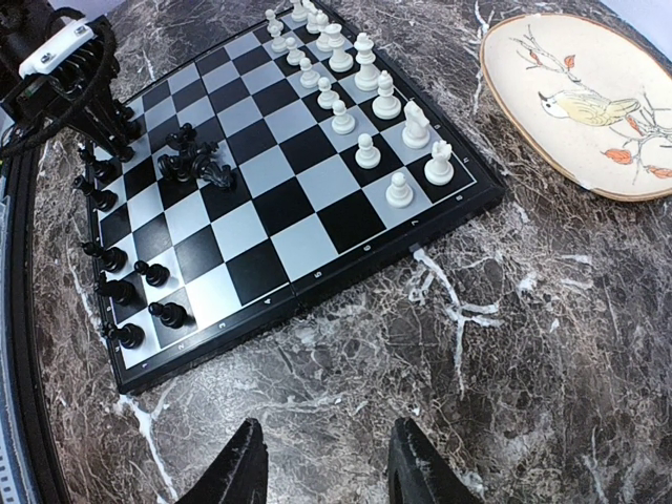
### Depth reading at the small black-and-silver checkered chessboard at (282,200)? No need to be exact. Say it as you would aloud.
twenty-three centimetres

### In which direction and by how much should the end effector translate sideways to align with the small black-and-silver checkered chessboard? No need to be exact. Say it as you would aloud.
three centimetres to the left

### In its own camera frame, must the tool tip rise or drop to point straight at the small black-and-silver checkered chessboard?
up

